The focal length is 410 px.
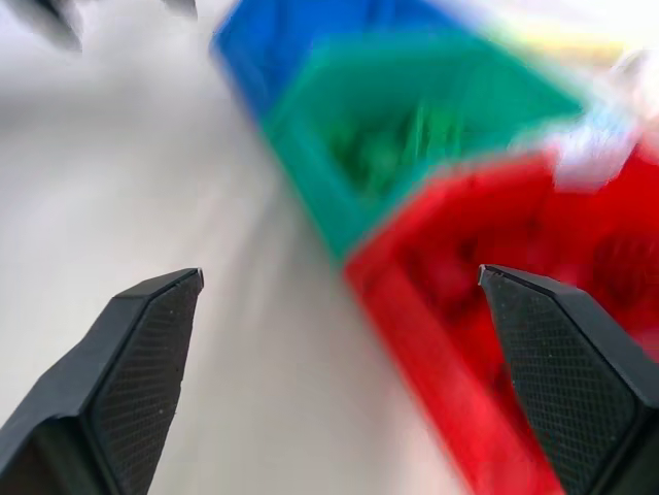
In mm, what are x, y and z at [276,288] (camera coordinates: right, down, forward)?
(-26, 23, 228)

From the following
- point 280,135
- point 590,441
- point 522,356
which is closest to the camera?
point 590,441

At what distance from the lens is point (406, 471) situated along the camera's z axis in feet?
0.559

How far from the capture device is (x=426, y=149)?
0.932 feet

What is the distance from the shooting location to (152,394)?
7.1 centimetres

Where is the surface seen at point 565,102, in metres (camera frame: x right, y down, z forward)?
(0.152, -0.090, 0.253)

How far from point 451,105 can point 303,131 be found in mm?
132

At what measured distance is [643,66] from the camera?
0.411 meters

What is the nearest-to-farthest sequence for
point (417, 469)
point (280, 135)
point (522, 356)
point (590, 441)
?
point (590, 441), point (522, 356), point (417, 469), point (280, 135)

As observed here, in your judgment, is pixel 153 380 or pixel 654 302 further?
pixel 654 302

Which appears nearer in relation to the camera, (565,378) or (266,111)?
(565,378)

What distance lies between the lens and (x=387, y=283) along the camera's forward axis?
0.635ft

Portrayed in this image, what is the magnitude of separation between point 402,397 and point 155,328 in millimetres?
146

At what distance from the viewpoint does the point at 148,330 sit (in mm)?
70

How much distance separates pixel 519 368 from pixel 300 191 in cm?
18.7

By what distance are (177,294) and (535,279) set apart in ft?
0.247

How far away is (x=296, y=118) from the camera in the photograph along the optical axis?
25.3 centimetres

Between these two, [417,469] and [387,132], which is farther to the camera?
[387,132]

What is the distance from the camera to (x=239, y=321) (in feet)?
0.702

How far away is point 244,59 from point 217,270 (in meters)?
0.174

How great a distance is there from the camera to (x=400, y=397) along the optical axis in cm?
19.0

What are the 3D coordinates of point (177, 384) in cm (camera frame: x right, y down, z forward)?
(-3.0, 2.9, 8.4)
